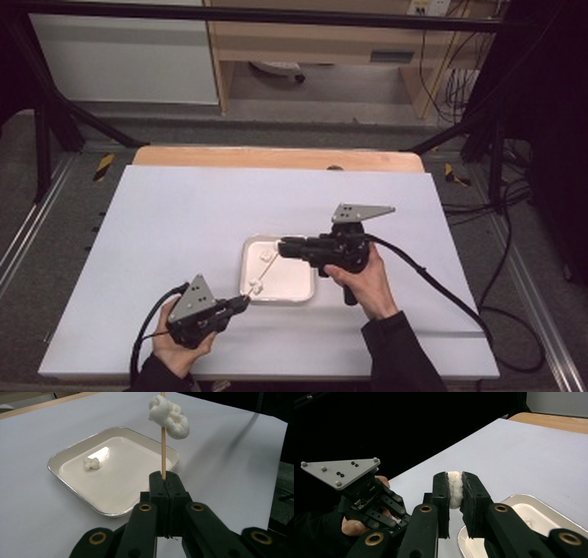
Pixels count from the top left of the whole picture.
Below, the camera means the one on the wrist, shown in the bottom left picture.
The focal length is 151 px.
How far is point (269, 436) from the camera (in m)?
0.323
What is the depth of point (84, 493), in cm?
19.5
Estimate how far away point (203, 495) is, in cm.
20.4
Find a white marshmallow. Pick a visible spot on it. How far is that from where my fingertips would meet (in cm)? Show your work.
Where the fingertips would meet: pixel (159, 484), depth ≈ 11.4 cm
White marshmallow: pixel (170, 415), depth ≈ 9.7 cm
Ahead = object depth − fingertip depth = 9.7 − 11.4 = -1.7 cm
Right of the fingertips ≈ 0.5 cm
Down from the fingertips ≈ -4.6 cm
Straight-line distance = √(ahead² + right² + down²) = √((-1.7)² + 0.5² + (-4.6)²) = 4.9 cm
